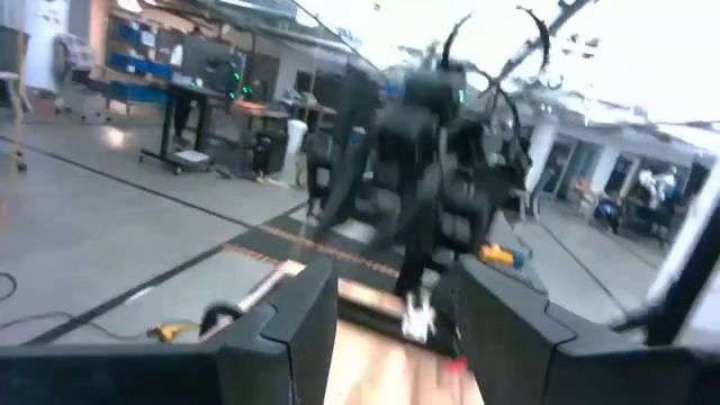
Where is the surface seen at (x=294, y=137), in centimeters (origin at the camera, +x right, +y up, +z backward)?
(-93.5, 92.5, -494.1)

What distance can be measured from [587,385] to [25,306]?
239.4 centimetres

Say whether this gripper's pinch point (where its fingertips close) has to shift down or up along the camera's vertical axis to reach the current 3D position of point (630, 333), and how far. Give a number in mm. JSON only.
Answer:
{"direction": "down", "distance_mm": 219}

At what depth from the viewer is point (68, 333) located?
163.7 centimetres

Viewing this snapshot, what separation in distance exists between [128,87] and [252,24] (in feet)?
6.009

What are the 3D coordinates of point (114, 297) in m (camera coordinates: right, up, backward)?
(-1.346, -0.494, -1.950)

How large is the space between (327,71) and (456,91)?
187.82 inches

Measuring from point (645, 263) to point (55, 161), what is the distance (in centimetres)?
665.0

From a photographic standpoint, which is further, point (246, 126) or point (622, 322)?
point (246, 126)

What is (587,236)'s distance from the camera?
4639 millimetres

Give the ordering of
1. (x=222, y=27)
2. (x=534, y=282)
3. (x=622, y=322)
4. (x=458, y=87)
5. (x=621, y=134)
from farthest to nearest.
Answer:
(x=222, y=27), (x=621, y=134), (x=534, y=282), (x=622, y=322), (x=458, y=87)

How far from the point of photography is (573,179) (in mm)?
4529

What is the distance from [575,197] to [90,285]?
4949mm

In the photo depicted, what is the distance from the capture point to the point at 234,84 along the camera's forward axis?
4.465m

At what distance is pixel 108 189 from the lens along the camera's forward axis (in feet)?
10.851

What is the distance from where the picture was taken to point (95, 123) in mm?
5164

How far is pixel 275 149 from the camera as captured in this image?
4.970 metres

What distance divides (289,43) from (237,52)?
698mm

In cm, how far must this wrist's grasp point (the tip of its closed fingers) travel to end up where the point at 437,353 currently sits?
70.8

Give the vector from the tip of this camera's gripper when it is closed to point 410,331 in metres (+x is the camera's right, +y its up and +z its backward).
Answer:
(0.089, -0.245, -0.657)

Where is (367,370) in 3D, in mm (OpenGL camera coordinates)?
(7, -292, -643)

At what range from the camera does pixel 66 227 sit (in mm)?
2500

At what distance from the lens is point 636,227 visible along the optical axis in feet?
14.878

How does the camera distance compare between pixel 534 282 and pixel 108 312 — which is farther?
pixel 108 312

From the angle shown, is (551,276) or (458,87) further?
(551,276)

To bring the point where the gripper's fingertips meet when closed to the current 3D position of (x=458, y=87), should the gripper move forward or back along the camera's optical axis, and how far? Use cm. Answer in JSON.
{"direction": "forward", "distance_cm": 26.6}

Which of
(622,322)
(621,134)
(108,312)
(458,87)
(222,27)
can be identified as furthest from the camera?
(222,27)
